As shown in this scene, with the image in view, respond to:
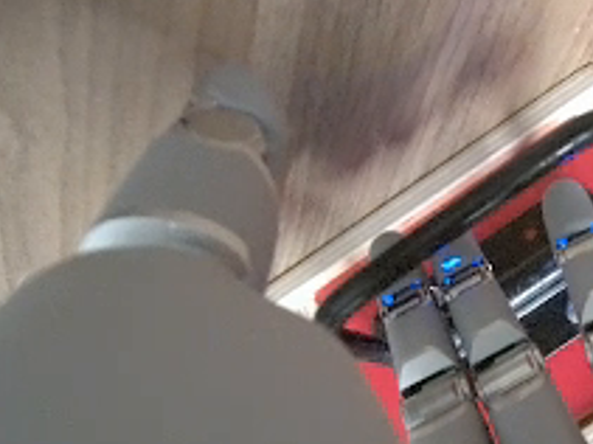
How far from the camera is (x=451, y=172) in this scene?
22.4 centimetres

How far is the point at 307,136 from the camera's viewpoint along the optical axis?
192mm

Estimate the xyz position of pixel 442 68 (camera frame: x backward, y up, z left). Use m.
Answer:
(-0.191, 0.042, -0.044)

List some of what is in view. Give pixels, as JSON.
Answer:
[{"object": "black wire drawer handle", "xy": [585, 133]}]

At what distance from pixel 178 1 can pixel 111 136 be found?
0.035m

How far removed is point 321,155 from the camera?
0.658 ft

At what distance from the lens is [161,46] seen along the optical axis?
0.156 m

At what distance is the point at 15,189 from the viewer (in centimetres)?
17.1

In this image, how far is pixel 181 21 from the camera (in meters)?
0.153

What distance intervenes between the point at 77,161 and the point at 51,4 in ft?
0.124

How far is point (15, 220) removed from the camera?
0.177 m

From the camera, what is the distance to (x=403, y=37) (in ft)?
0.578

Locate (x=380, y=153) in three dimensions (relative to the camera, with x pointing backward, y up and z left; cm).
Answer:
(-21.0, 2.0, -2.8)

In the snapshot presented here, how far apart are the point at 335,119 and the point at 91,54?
0.063m
